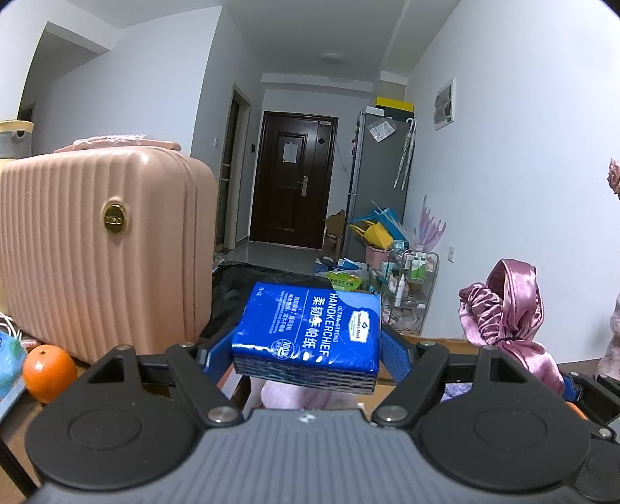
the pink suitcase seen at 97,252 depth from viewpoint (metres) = 0.20
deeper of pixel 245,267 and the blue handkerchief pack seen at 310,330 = pixel 245,267
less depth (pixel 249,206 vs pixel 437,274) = pixel 437,274
